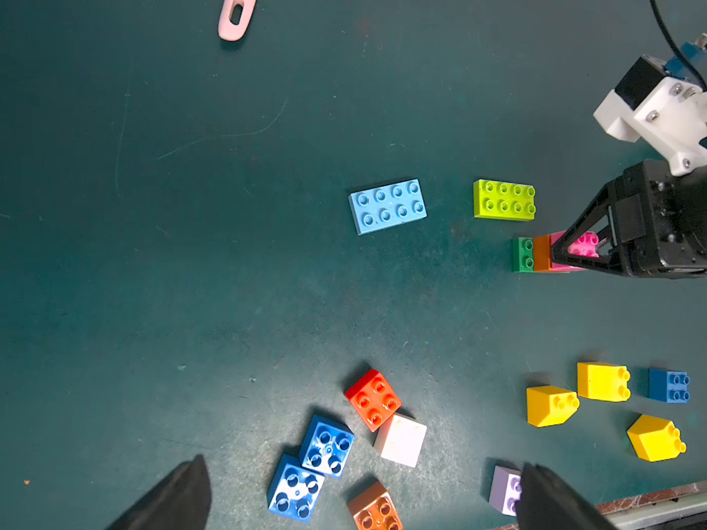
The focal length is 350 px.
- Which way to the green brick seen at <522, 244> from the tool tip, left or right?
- Should be right.
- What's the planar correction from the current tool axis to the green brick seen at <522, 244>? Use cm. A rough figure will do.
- It's 15 cm right and 2 cm down in the gripper's frame.
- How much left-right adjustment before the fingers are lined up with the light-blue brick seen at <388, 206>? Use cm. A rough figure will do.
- It comes to 2 cm right.
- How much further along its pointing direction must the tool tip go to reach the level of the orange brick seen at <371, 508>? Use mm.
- About 106 mm, forward only.
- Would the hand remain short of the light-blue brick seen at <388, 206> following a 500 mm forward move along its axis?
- no
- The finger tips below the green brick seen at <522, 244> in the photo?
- Yes.
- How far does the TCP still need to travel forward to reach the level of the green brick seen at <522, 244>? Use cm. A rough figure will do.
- 25 cm.
